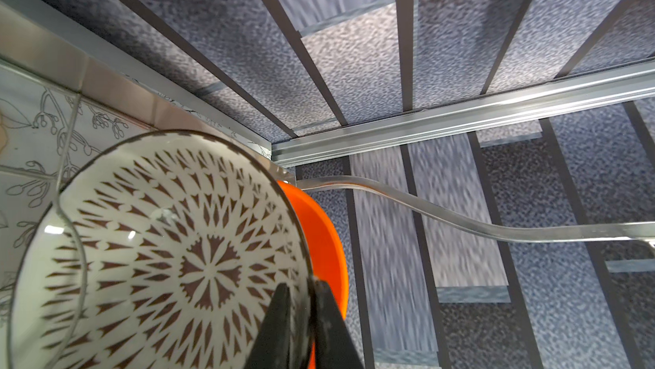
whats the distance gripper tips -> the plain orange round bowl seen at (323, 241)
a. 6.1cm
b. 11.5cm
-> a
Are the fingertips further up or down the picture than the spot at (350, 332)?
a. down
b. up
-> b
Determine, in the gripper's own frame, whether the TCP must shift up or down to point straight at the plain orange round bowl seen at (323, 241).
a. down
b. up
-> a
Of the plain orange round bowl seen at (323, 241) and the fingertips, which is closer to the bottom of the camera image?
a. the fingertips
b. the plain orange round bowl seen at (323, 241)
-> a
